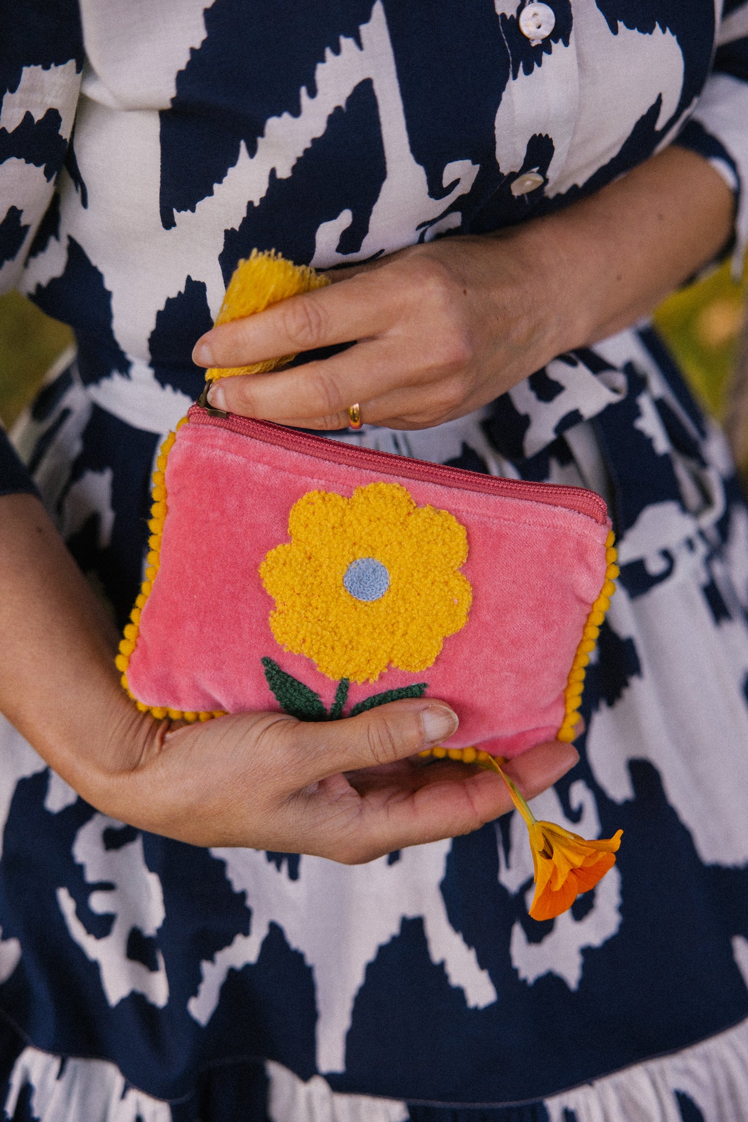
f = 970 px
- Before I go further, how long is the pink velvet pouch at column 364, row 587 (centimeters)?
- 17.0cm.
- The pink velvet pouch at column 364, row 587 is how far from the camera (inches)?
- 14.2in.
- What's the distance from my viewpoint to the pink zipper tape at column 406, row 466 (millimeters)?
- 364mm.
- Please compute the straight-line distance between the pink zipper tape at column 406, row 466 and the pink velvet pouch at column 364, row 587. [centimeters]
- 4.8cm.
